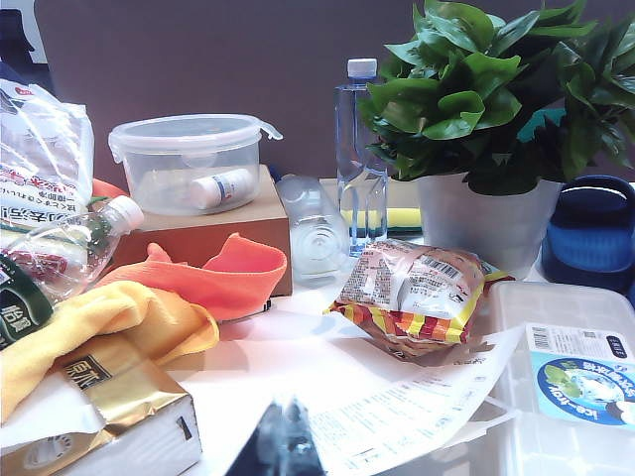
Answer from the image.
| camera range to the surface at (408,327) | 13 inches |
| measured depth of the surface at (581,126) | 14 inches |
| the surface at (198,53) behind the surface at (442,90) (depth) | 12 inches |
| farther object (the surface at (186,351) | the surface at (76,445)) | the surface at (186,351) |
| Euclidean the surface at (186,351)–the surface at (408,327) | 7 inches |
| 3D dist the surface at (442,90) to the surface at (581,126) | 4 inches |
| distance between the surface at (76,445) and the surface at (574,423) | 11 inches |
